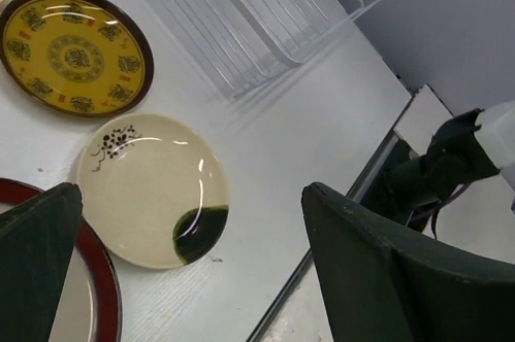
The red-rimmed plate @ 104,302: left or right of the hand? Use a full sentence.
The red-rimmed plate @ 104,302 is positioned to the gripper's left.
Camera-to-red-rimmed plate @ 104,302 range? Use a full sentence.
Seen from the camera, the red-rimmed plate @ 104,302 lies at a depth of 310 millimeters.
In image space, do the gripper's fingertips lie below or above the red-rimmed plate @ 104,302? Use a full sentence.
In the picture, the gripper's fingertips are above the red-rimmed plate @ 104,302.
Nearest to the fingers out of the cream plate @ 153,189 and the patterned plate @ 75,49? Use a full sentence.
From the fingertips, the nearer of the cream plate @ 153,189 and the patterned plate @ 75,49 is the cream plate.
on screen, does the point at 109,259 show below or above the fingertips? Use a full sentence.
In the photo, the point at 109,259 is below the fingertips.
